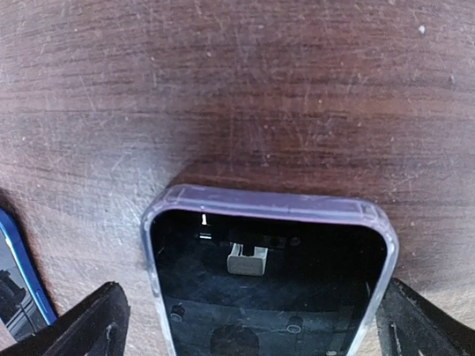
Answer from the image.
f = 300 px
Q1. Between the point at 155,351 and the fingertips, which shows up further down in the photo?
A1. the point at 155,351

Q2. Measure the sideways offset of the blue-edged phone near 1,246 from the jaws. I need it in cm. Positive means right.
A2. -12.0

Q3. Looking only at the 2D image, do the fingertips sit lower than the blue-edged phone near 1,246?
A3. yes

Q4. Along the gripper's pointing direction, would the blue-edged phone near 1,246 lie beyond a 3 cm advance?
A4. no

